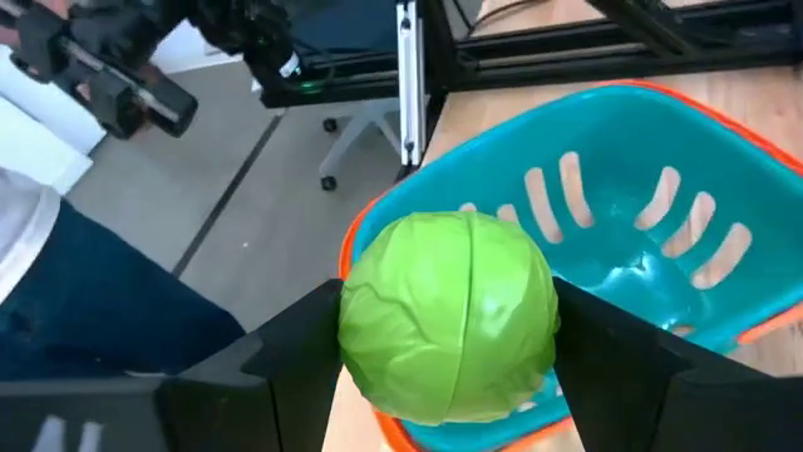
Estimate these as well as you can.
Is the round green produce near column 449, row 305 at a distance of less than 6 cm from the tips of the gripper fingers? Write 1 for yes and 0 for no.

1

